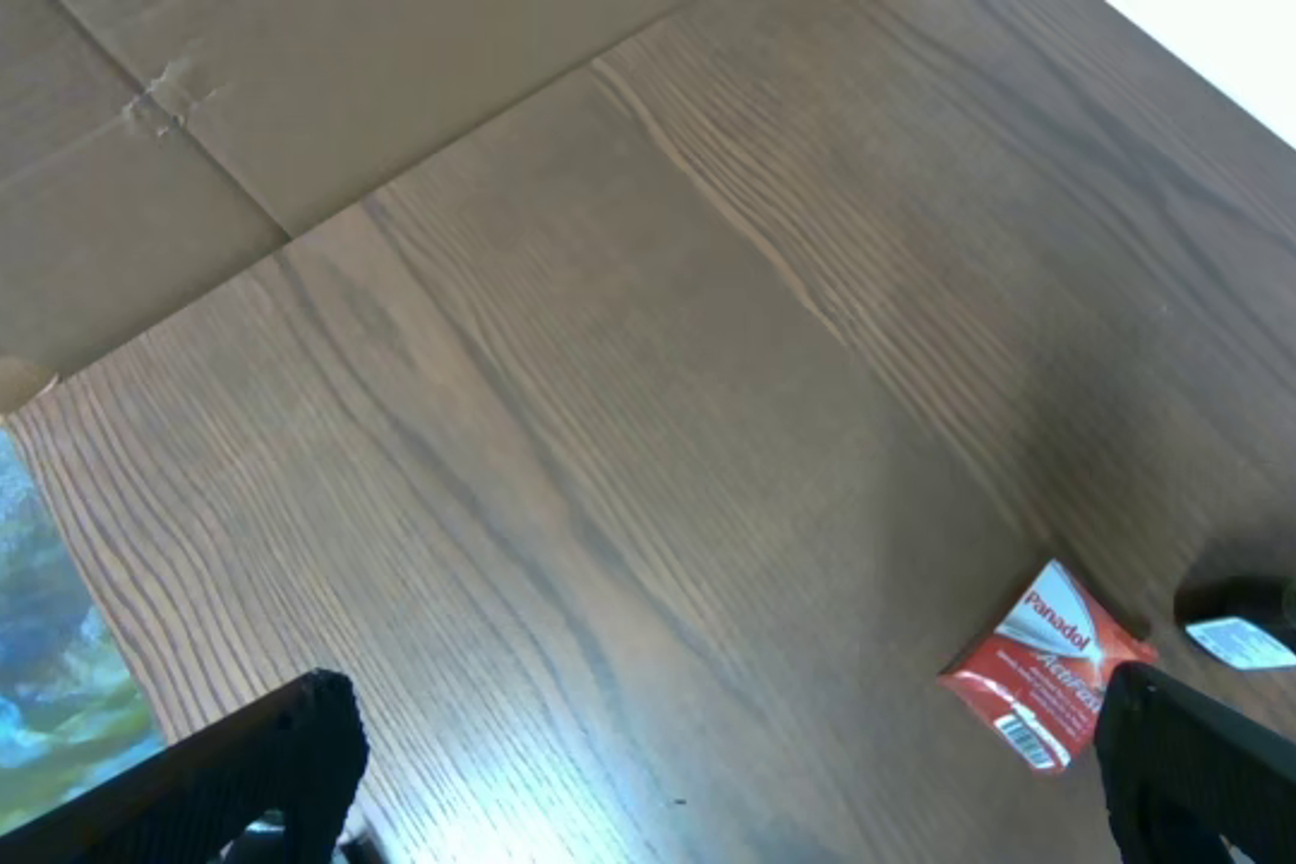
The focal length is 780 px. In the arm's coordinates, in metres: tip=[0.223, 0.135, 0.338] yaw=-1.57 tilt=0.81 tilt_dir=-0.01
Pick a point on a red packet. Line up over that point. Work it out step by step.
Red packet: at (1033, 675)
Where the gripper would land: (699, 717)
Offset right in the image ~ 0.169 m
Offset up in the image ~ 0.022 m
Image right, in the arm's axes = (cos(yaw), sin(yaw)) = (cos(-1.57), sin(-1.57)) = (0.001, -1.000)
Image up, in the arm's axes = (-sin(yaw), cos(yaw)) = (1.000, 0.001)
Move = offset right * image right + offset up * image up = 0.169 * (0.001, -1.000) + 0.022 * (1.000, 0.001) = (0.022, -0.169) m
Goal = tip + move = (0.223, 0.135) + (0.022, -0.169) = (0.245, -0.034) m
Length of the move = sqrt(0.022**2 + (-0.169)**2) = 0.170 m
Lined up already (within 0.02 m)? 0.170 >= 0.02, so no
